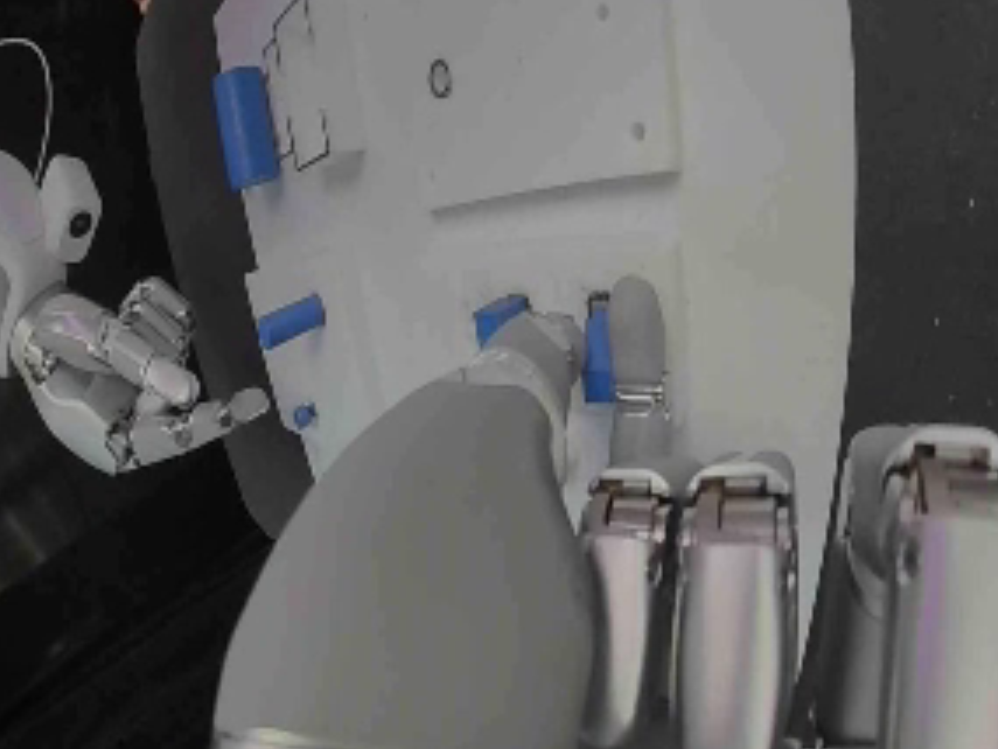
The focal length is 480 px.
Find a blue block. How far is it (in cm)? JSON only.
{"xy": [243, 110], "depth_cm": 22.7}
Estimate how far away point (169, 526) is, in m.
1.172
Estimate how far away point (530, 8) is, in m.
0.130
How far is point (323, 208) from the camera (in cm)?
24.5
